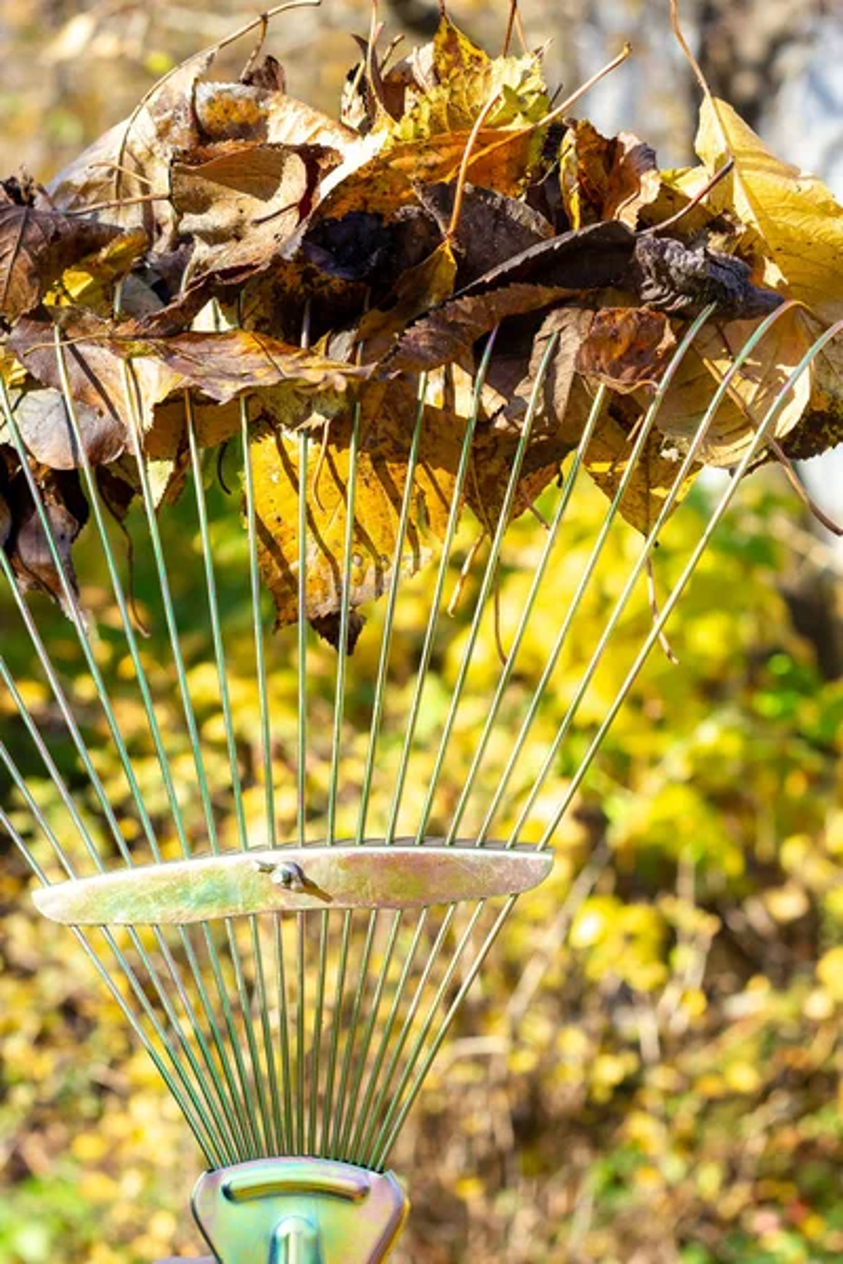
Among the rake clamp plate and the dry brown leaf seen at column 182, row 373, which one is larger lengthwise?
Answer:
The rake clamp plate
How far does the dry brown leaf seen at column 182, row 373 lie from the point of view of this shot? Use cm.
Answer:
85.4cm
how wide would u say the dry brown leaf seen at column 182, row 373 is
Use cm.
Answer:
4.4cm
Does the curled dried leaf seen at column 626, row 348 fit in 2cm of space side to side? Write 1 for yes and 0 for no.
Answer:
0
